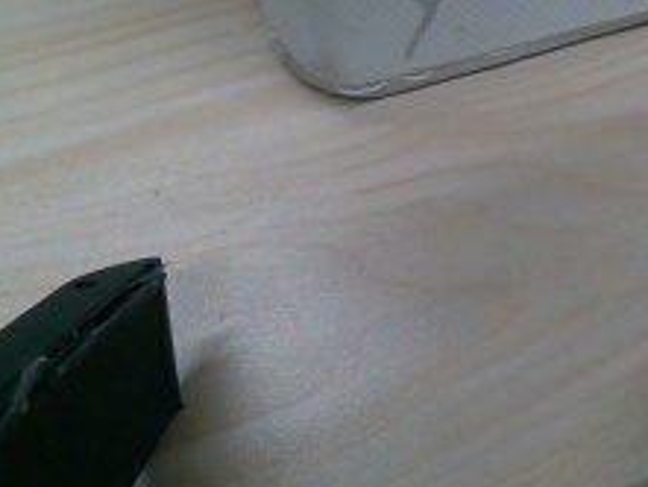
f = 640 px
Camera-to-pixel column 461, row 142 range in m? 0.147m.
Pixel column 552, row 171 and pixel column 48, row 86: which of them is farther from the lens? Pixel column 48, row 86.
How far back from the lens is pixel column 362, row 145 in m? 0.150m.
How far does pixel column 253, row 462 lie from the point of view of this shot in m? 0.121m.
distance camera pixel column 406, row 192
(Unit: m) 0.143m.
